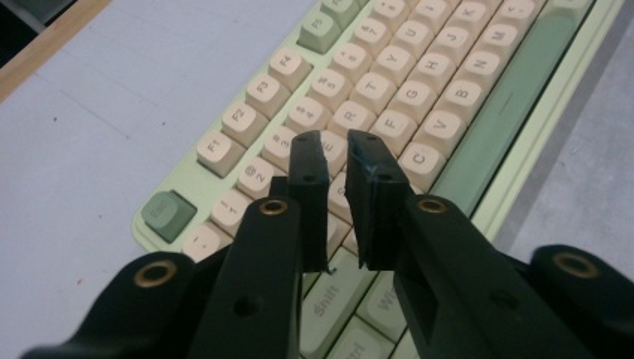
Which side edge, left or right, could the green escape key seen at (168, 216) reach with the shorter sideways trip?
Left.

If the green escape key seen at (168, 216) stays put and the long green space bar seen at (516, 96) is nudged sideways toward it, is the long green space bar seen at (516, 96) nudged right or left?
Left.

